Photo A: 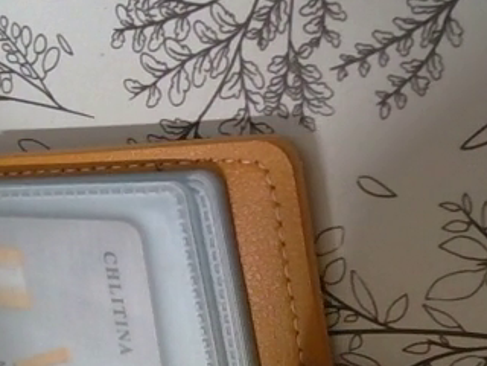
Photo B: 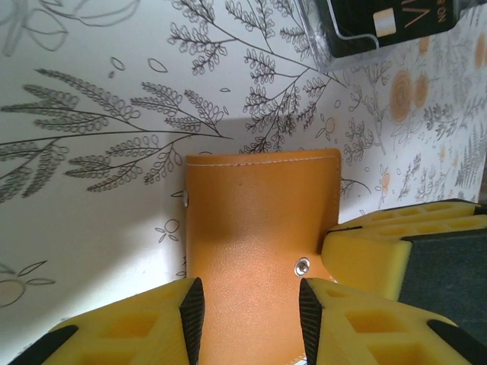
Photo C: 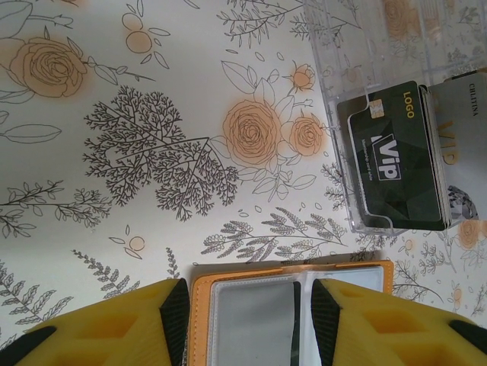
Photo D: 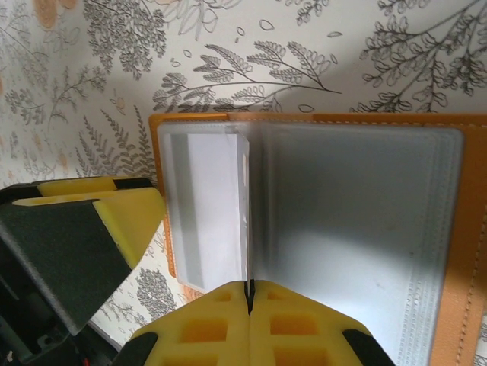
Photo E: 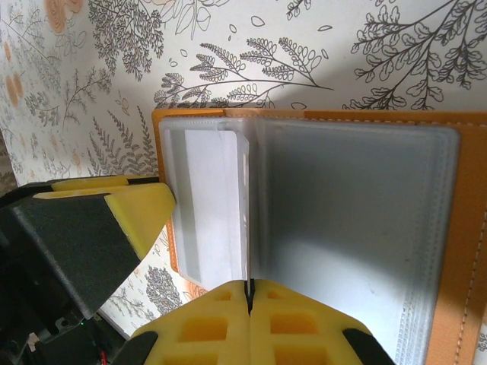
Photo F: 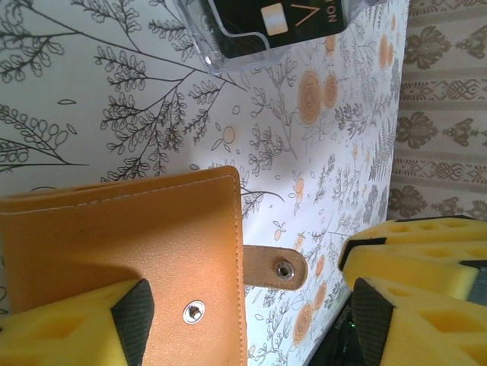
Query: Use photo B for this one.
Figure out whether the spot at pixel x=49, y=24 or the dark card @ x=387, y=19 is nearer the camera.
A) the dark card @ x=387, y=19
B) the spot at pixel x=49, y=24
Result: B
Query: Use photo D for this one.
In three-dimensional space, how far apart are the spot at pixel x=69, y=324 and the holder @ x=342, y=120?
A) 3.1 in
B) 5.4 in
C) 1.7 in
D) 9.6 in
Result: B
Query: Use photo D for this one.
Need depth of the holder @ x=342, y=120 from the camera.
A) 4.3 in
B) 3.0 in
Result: A
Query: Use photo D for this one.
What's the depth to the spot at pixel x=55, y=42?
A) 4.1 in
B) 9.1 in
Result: B
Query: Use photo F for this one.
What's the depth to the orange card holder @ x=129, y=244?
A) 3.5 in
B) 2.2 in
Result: A
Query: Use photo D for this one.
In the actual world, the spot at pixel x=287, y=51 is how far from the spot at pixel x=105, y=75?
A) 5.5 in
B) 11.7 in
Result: A
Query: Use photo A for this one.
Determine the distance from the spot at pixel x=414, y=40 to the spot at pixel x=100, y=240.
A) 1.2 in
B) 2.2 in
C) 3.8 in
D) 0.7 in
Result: B
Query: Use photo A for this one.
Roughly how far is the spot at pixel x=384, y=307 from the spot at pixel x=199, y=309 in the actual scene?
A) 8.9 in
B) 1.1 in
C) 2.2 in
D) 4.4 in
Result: B
